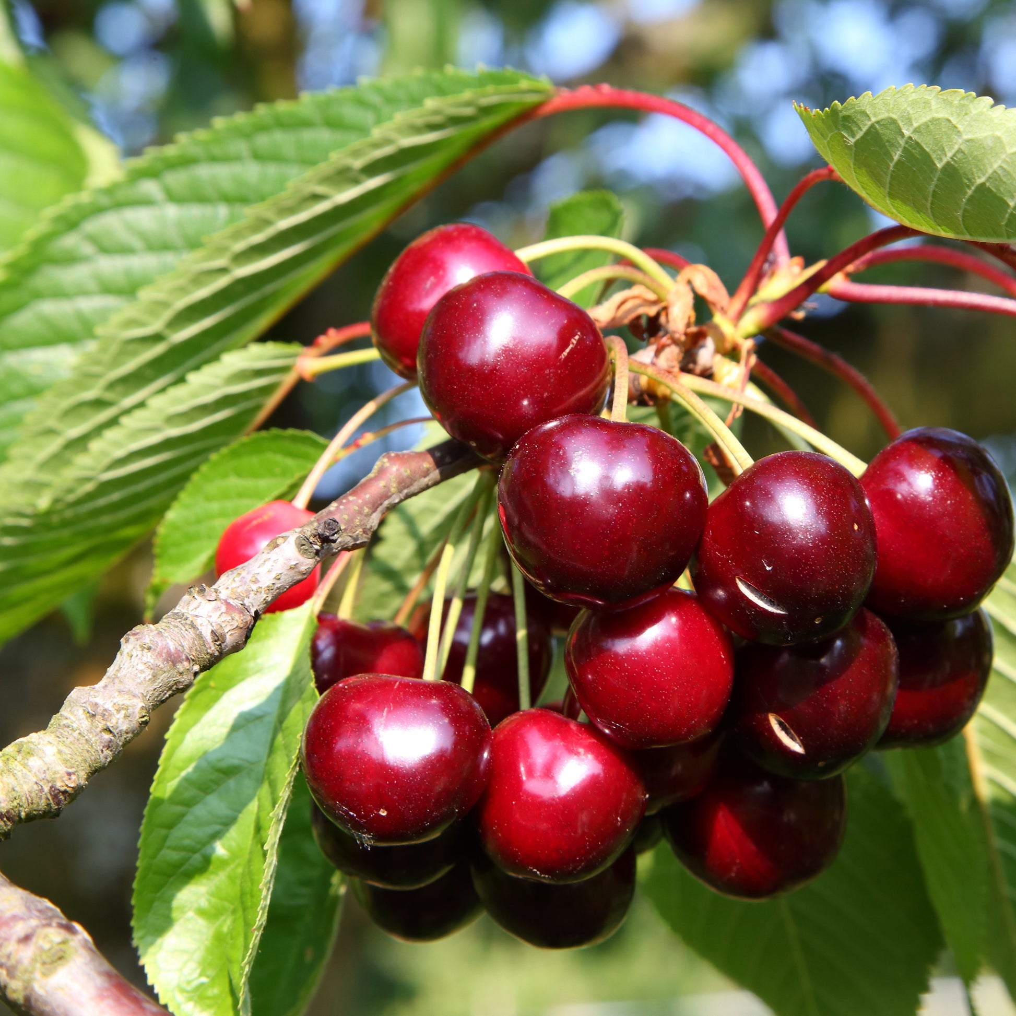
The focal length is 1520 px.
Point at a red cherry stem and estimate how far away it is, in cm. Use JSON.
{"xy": [837, 372], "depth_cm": 22.9}
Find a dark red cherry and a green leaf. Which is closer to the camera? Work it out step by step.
Dark red cherry: pixel (602, 509), depth ≈ 16.4 cm
Green leaf: pixel (226, 500), depth ≈ 21.6 cm
Depths: 16.4 < 21.6
Answer: dark red cherry
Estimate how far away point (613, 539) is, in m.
0.163
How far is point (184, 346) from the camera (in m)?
0.219
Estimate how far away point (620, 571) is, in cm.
16.4
